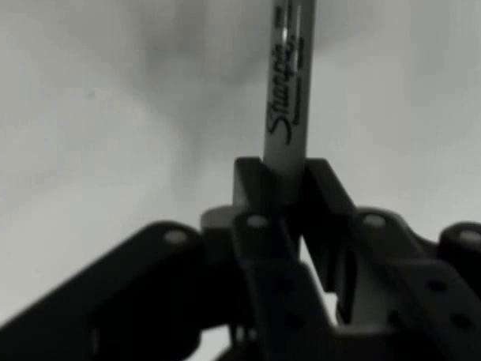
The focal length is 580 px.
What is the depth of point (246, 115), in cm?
23.9
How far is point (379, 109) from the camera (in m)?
0.237
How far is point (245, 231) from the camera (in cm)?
12.4
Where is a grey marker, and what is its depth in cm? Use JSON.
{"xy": [294, 20], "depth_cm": 15.3}
